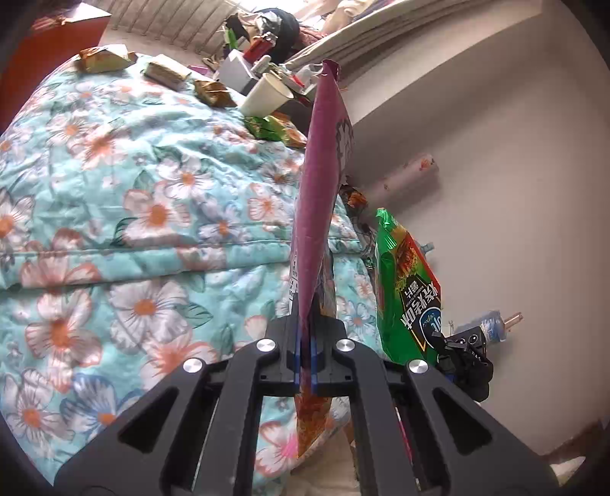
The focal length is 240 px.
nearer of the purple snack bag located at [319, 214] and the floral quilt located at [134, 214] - The purple snack bag.
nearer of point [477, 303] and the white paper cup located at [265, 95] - The white paper cup located at [265, 95].
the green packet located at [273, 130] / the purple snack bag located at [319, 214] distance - 15.2 in.
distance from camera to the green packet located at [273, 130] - 16.0 in.
